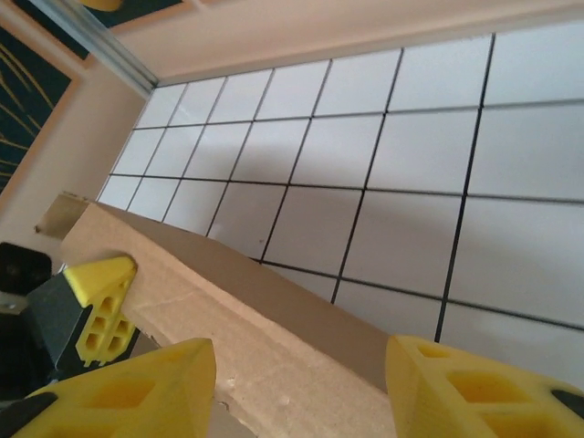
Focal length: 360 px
To face the cardboard at [301, 369] head-on, the hand should translate 2 mm to the right and 55 mm down.
The approach-axis offset between the TCP and the cardboard at [301, 369] is 44 mm.
